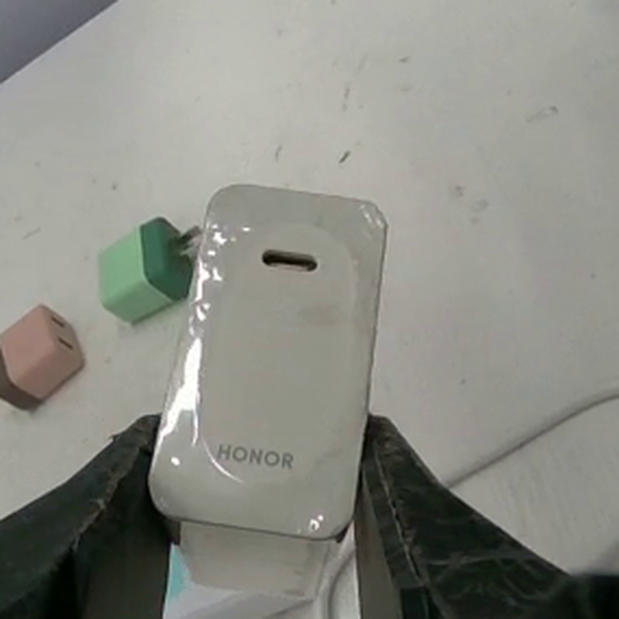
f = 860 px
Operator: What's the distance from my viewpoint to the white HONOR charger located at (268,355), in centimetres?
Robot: 12.3
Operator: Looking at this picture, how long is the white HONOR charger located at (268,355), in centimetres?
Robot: 6.5
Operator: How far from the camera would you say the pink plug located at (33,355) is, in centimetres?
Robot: 45.9
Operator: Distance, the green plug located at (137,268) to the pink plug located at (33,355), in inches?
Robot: 3.0
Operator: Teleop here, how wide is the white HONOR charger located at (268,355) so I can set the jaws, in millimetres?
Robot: 28
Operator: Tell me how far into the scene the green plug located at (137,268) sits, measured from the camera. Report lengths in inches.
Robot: 17.5
